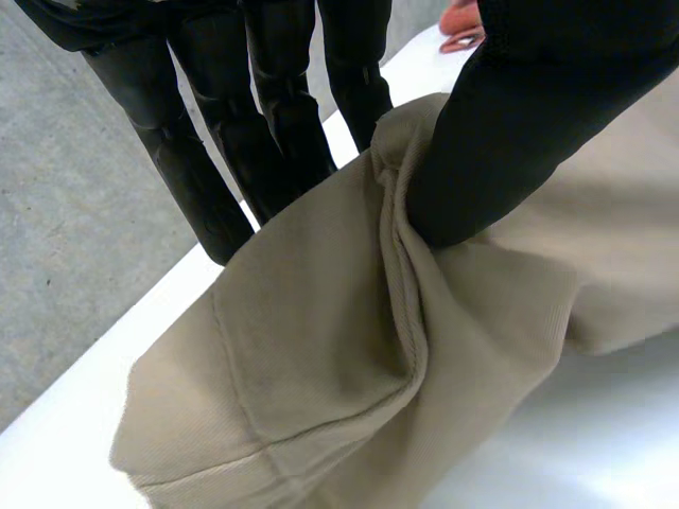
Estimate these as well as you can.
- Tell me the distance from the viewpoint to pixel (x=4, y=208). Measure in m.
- 0.504 metres
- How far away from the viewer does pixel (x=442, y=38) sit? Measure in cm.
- 75.9 centimetres
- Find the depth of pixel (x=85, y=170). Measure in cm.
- 55.3 centimetres
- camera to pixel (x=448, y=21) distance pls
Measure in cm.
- 64.0 centimetres
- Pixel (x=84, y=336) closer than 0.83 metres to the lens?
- Yep
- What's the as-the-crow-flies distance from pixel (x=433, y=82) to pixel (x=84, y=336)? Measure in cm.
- 61.2 centimetres
